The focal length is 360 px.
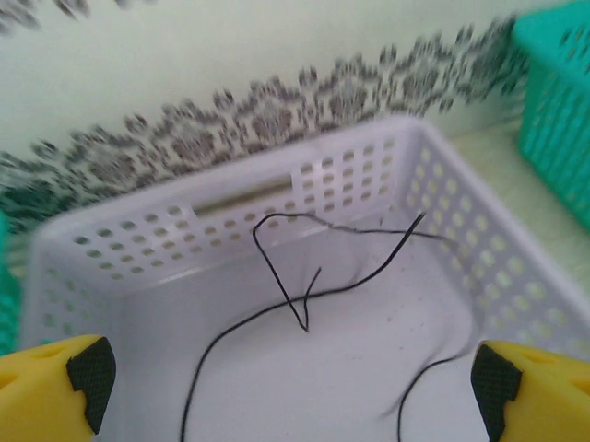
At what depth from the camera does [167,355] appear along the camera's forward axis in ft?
0.795

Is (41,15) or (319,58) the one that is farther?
(319,58)

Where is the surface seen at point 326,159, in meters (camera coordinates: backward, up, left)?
(-0.237, 0.042, -0.025)

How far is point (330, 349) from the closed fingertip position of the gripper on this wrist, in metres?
0.150

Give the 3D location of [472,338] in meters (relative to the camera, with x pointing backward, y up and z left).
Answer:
(-0.227, -0.072, -0.116)

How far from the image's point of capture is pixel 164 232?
24.1cm

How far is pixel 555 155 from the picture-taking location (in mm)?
257

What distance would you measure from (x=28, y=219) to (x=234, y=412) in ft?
0.682

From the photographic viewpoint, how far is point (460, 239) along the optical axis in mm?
222

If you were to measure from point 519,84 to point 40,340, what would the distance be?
0.392m

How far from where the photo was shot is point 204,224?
248 mm

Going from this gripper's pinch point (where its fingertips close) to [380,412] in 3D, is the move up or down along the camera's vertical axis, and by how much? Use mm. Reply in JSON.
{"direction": "down", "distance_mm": 76}

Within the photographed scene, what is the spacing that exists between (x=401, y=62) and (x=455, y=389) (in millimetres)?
221

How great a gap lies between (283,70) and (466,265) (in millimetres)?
172

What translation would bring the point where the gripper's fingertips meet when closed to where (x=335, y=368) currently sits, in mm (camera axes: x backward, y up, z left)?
(-134, -57, -28)

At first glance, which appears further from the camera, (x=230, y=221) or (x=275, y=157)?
(x=230, y=221)

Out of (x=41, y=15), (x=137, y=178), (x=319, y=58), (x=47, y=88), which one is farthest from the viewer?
(x=137, y=178)

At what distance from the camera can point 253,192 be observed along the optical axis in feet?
0.793

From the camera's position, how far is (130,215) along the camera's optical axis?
22.1 cm

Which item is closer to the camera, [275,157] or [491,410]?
[491,410]

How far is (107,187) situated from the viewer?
0.886ft

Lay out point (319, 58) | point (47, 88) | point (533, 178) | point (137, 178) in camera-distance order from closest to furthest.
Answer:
point (47, 88), point (319, 58), point (137, 178), point (533, 178)

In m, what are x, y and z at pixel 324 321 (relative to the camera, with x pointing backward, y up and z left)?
(-0.245, -0.066, -0.024)

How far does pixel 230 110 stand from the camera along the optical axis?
0.823 feet

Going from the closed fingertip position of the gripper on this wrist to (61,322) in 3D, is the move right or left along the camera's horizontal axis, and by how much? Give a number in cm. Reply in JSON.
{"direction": "left", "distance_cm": 13.0}

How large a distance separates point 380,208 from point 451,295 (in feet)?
0.270

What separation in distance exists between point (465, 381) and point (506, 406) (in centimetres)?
15.5
